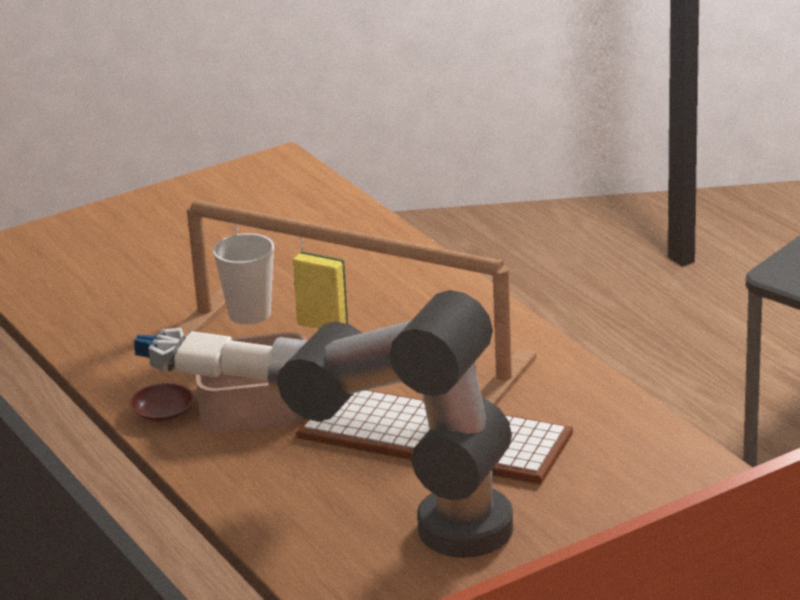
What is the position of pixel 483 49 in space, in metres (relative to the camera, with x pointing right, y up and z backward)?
(0.201, 0.604, -5.523)

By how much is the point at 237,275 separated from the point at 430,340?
60.6 cm

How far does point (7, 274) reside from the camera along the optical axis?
3.62m

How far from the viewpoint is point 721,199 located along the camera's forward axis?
5.69m

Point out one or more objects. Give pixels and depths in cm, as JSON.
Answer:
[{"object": "sponge", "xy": [319, 290], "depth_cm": 330.5}]

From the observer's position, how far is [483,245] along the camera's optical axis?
5.54 m

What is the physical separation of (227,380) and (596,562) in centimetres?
78.5

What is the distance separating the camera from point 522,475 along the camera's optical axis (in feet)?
9.97

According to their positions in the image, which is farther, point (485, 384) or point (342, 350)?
point (485, 384)

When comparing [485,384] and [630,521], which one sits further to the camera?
[485,384]

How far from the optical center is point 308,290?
10.874ft

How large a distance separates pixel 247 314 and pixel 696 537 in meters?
0.85

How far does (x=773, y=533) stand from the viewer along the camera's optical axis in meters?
2.87

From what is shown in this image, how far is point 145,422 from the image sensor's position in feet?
10.56

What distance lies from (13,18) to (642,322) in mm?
1639

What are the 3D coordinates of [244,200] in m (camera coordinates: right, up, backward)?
(-0.258, 0.165, -3.799)

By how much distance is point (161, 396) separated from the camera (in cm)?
326.4

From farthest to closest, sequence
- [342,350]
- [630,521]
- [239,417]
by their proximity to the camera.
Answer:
[239,417] → [342,350] → [630,521]
